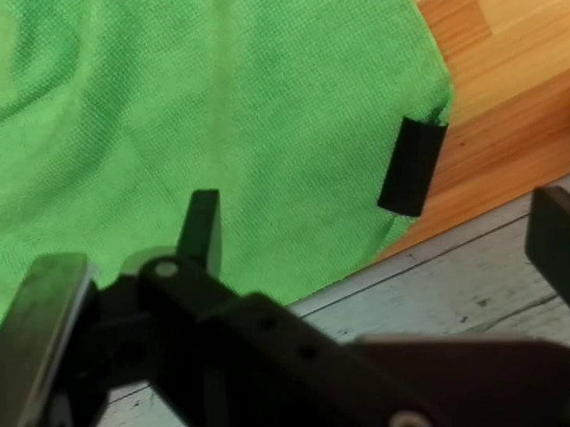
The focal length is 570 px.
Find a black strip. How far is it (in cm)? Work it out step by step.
Pixel: (412, 168)
Edges: (391, 160), (433, 173)
Size in the image = sqrt((433 - 391)**2 + (173 - 160)**2) = 44 px
Actual size ~ 2.1 cm
Distance from the camera = focal length * actual size / size in the image = 570 * 2.1 / 44 = 27.2 cm
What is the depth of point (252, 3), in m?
0.259
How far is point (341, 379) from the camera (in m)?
0.076
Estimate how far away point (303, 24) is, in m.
0.260
